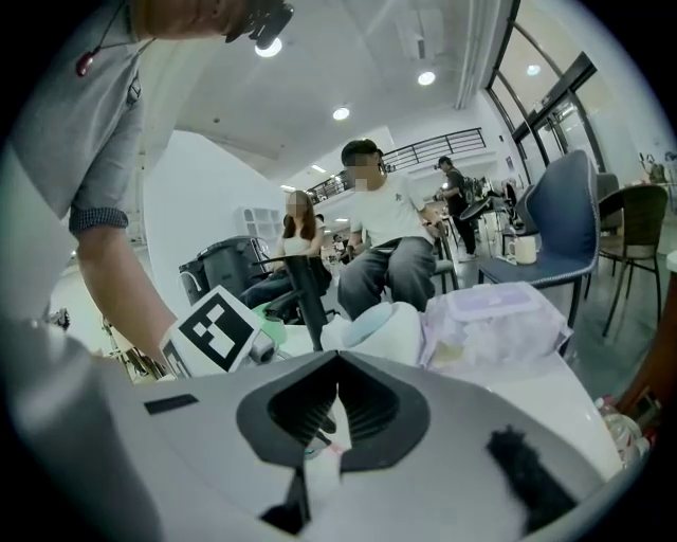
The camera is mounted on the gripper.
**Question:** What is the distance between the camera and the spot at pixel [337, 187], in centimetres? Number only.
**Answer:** 625.3

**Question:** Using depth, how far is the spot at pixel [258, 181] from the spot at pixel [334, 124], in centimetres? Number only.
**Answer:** 405.8

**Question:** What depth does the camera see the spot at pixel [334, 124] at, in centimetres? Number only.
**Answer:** 467.3

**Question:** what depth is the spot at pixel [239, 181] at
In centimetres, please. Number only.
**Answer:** 271.0

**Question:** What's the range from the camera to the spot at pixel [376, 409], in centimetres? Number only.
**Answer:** 7.1

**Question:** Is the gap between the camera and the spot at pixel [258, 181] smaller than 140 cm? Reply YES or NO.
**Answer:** NO

